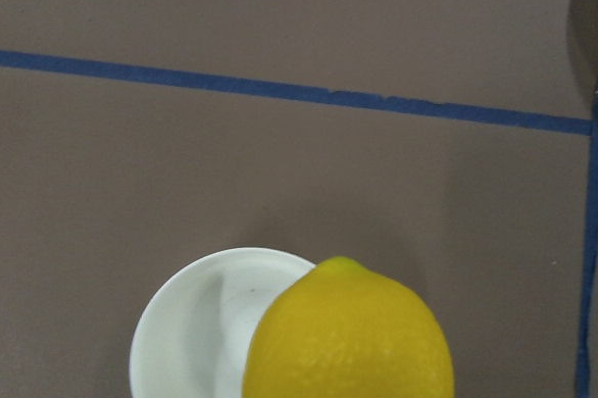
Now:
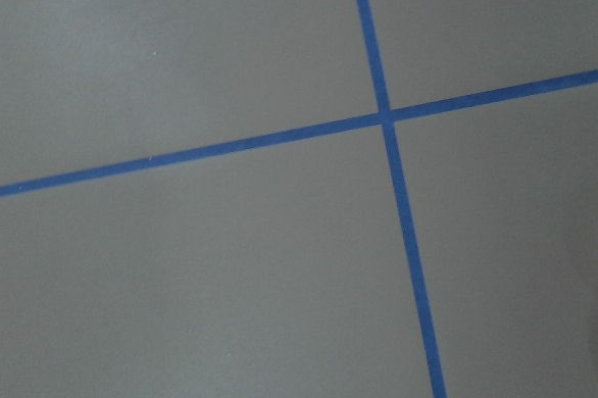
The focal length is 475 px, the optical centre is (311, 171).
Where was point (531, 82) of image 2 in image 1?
[116, 65]
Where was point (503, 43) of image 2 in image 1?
[100, 7]
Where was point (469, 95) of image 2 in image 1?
[38, 58]
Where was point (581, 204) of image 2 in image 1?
[125, 232]
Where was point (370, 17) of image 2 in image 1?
out of view
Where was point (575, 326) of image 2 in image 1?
[70, 380]
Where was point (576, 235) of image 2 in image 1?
[107, 268]
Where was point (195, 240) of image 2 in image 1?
out of view
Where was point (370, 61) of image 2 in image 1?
out of view
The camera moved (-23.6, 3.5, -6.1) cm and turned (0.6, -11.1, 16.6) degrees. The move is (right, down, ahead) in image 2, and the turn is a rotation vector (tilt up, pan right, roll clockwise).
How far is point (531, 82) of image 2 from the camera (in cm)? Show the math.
Match in image 1: (116, 65)
Lens distortion: small
Without the rotation = (116, 65) rotated by (-0.6, 11.1, -16.6) degrees = (196, 120)
Shift in x = 196 - 531 = -335 px
Pixels from centre = 196 - 311 = -115 px
Depth = (focal length * move right - pixels from centre * move ahead) / shift = (475 * (-23.6) - (-115) * (-6.1)) / (-335) = (-11210 - 701.5) / (-335) = -11911.5 / (-335) = 35.6 cm
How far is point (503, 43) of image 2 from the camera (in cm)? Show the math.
Match in image 1: (100, 7)
Lens distortion: small
Without the rotation = (100, 7) rotated by (-0.6, 11.1, -16.6) degrees = (168, 73)
Shift in x = 168 - 503 = -335 px
Pixels from centre = 168 - 311 = -143 px
Depth = (focal length * move right - pixels from centre * move ahead) / shift = (475 * (-23.6) - (-143) * (-6.1)) / (-335) = (-11210 - 872.3) / (-335) = -12082.3 / (-335) = 36.1 cm
